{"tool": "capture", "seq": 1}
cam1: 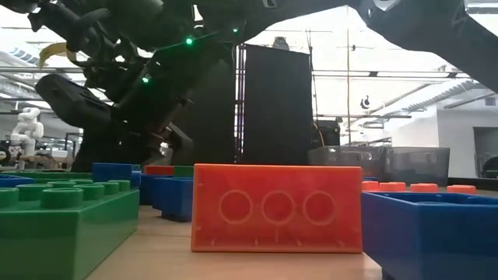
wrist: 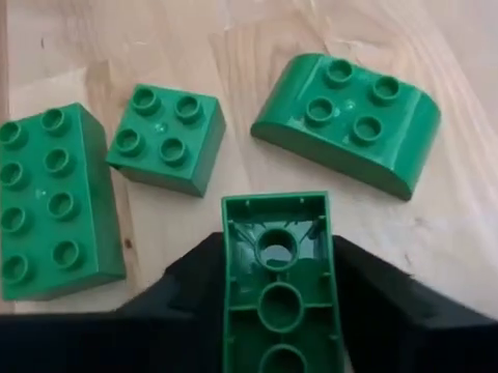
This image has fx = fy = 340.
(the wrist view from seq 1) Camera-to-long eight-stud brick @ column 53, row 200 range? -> ~9.9 centimeters
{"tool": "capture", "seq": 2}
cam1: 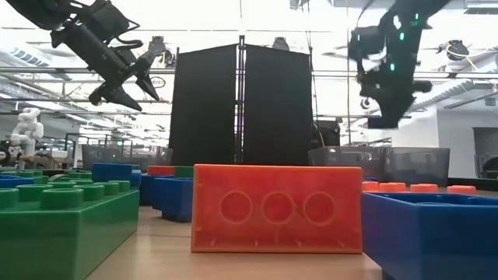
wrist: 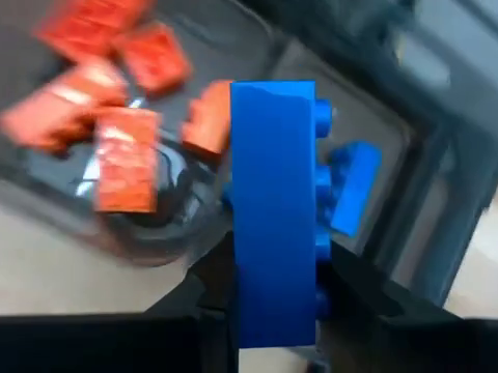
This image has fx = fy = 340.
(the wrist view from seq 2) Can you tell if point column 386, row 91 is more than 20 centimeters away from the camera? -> Yes
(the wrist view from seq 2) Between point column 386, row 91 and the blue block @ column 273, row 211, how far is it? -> ~22.2 centimeters
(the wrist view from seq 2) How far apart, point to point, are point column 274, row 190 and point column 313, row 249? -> ~1.7 centimeters
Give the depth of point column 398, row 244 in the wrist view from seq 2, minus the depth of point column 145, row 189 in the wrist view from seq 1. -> 13.7 centimeters
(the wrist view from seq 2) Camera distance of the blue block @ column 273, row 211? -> ~8.1 centimeters
